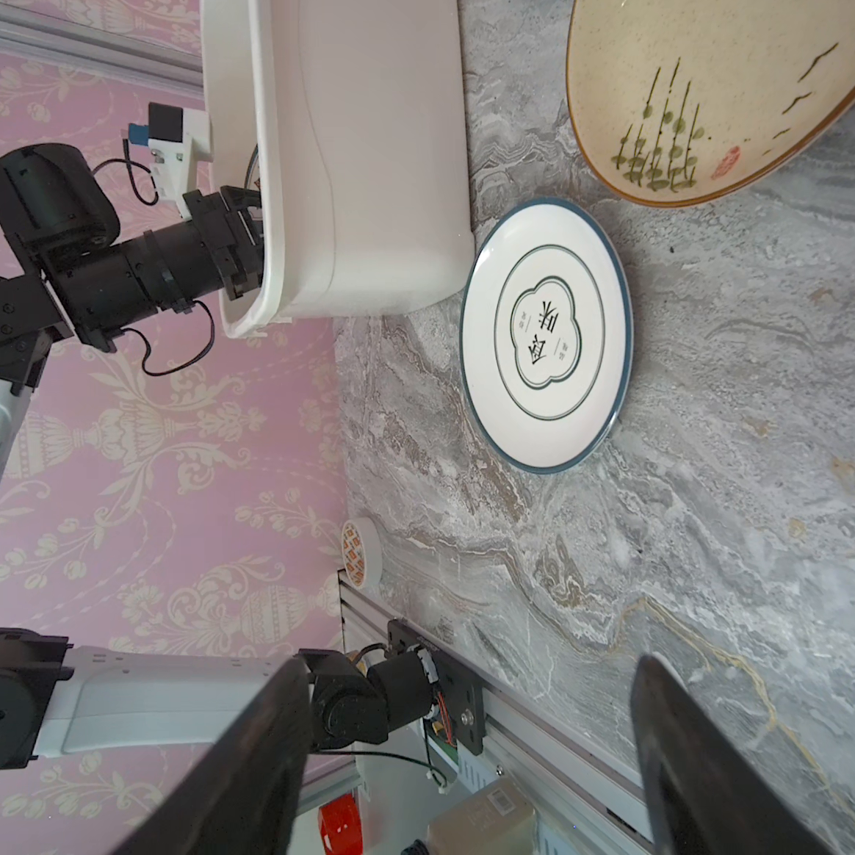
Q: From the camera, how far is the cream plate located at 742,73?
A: 0.236 metres
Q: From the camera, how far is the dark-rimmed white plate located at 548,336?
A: 0.360 metres
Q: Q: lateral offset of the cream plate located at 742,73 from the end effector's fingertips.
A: 0.131 metres to the right
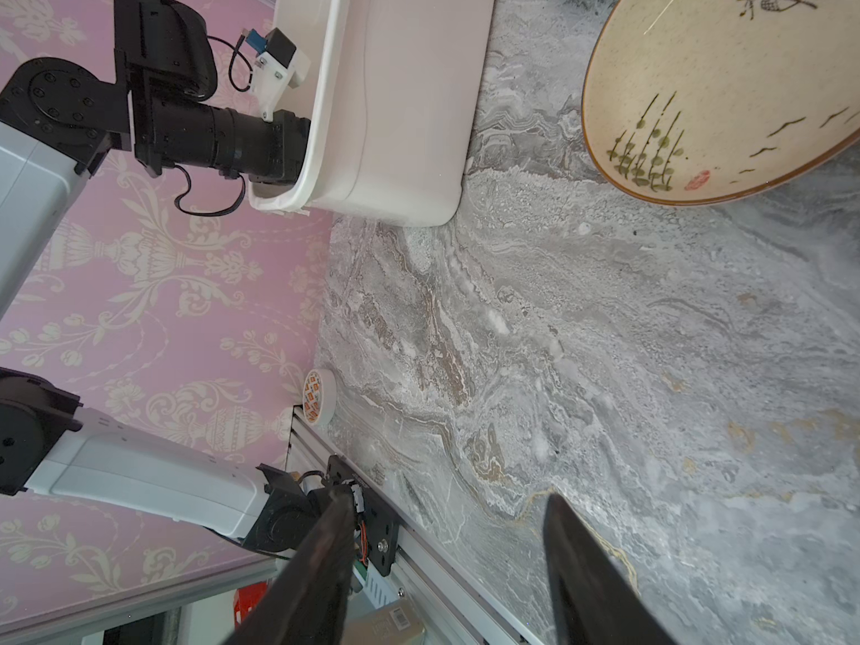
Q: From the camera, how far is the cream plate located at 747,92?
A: 0.227 metres
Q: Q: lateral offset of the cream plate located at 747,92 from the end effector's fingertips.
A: 0.182 metres to the right
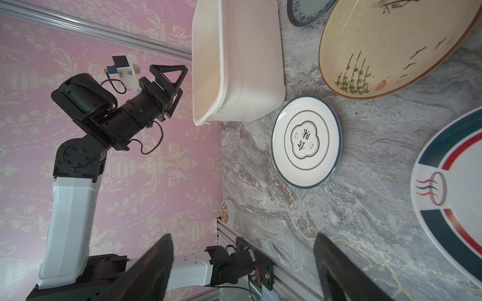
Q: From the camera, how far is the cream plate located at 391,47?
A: 0.233 metres
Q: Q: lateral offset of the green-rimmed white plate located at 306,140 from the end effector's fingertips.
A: 0.135 metres to the right
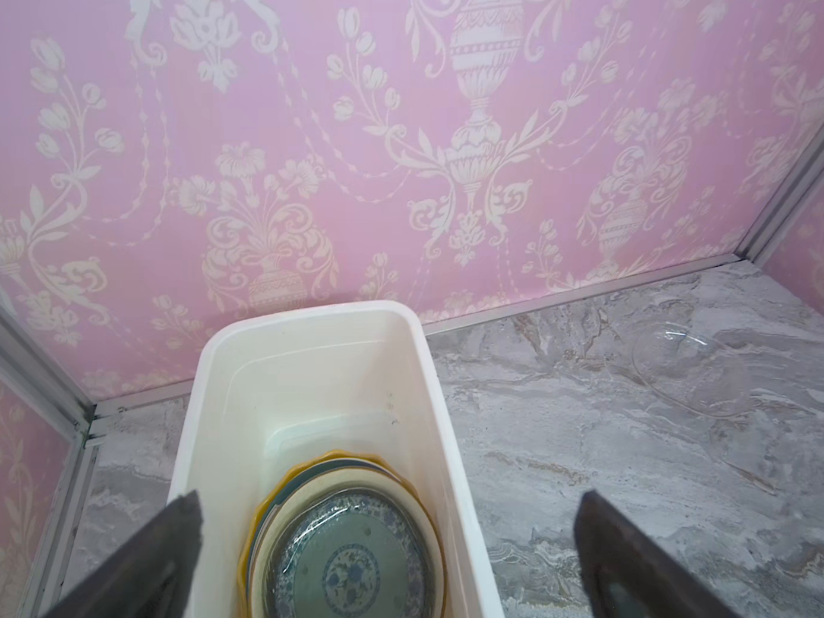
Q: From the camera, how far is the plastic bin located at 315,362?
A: 0.482 metres
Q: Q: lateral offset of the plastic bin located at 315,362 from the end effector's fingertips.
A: 0.086 metres to the left
